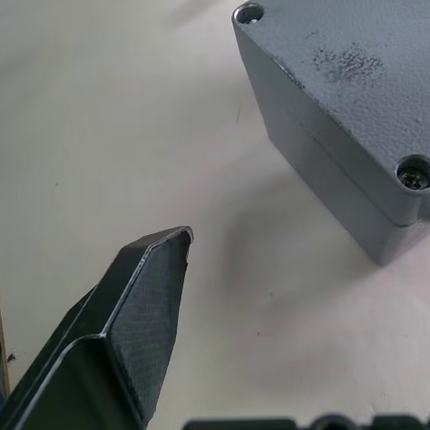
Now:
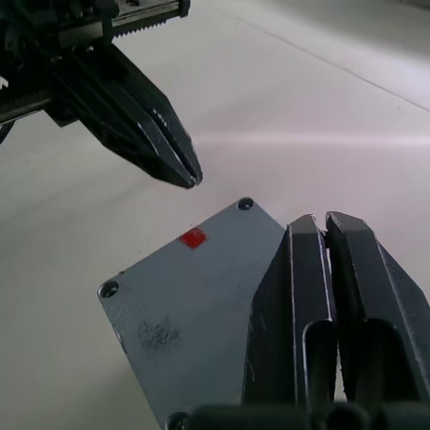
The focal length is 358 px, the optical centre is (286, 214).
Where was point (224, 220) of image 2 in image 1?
out of view
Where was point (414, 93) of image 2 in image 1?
out of view
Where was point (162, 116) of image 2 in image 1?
out of view
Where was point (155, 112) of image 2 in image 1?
out of view
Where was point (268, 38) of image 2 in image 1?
out of view
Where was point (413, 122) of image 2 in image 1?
out of view
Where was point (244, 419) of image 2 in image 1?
on the gripper
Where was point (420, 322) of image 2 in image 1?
on the gripper
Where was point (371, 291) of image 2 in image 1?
on the gripper
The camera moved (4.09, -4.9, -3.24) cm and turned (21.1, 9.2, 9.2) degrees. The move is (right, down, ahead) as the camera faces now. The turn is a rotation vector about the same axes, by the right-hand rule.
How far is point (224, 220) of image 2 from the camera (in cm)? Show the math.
Match in image 1: out of view, so can't triangulate
Estimated depth ≈ 15.0 cm
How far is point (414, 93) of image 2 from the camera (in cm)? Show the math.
Match in image 1: out of view, so can't triangulate
Estimated depth ≈ 30.7 cm
